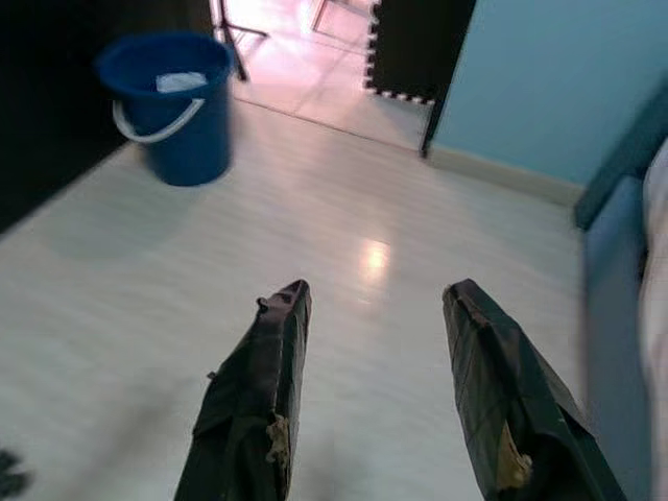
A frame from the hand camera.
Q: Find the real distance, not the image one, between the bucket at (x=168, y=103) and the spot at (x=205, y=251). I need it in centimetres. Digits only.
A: 31.7
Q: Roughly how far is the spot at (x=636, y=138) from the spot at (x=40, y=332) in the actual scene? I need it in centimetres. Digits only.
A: 126.6
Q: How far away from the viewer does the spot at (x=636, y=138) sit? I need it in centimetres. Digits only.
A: 87.6
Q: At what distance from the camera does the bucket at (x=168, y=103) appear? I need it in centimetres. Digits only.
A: 88.6
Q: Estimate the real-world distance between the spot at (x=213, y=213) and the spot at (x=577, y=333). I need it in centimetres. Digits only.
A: 82.5
